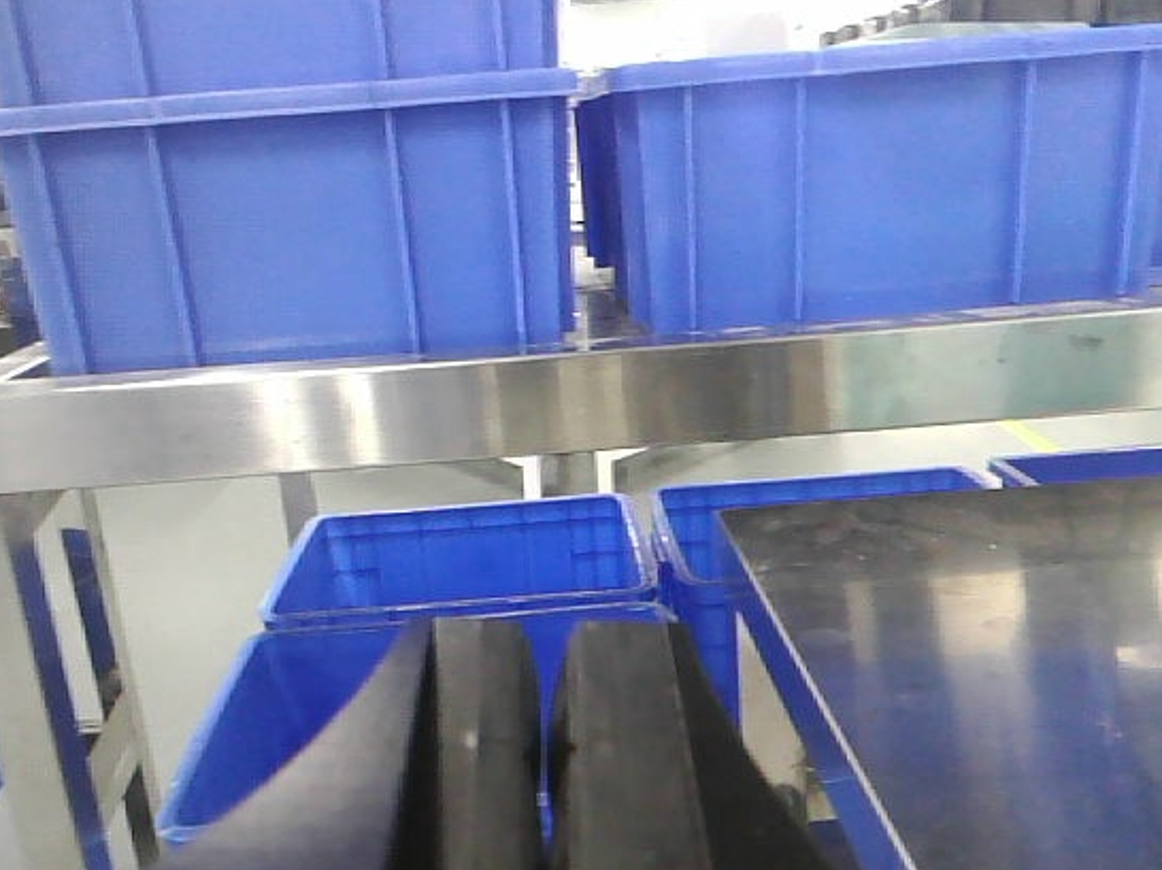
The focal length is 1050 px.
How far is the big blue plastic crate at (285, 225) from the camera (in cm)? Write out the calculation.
True size: about 32.5 cm
Opposite edges: (23, 242), (569, 208)
Apparent size = sqrt((569 - 23)^2 + (242 - 208)^2) = 547 px
Distance from the camera = focal length * true size / apparent size = 1050 * 32.5 / 547 = 62.4 cm
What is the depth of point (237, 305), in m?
0.64
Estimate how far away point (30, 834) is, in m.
0.67
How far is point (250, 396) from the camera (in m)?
0.60
